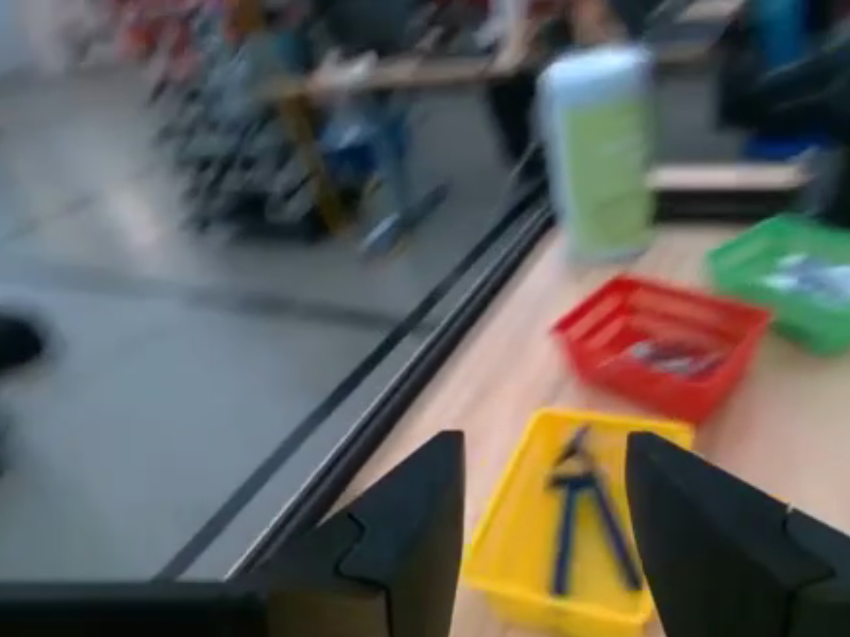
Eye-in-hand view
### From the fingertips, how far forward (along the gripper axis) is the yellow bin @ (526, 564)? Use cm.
about 25.6cm

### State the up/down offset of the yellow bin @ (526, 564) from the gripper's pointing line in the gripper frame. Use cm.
down 22.3cm

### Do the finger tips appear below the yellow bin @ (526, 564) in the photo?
no

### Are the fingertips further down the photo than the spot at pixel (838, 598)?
no

